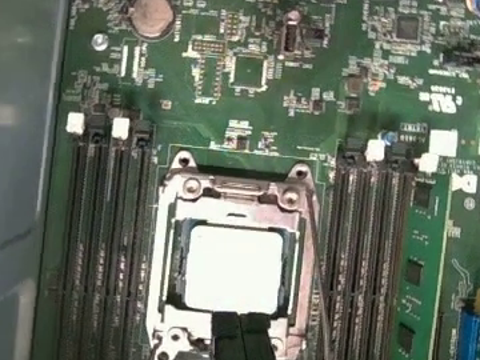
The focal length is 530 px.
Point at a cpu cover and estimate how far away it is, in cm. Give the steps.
Position in the image: (175, 206)
Opposite edges: (152, 256), (317, 274)
Size in pixels = √((317 − 152)² + (274 − 256)²) = 166 px
Physical size ≈ 7.9 cm
Distance = focal length × physical size ÷ size in pixels = 530 × 7.9 ÷ 166 = 25.2 cm
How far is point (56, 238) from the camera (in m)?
0.252
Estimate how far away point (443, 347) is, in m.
0.251
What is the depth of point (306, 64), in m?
0.253
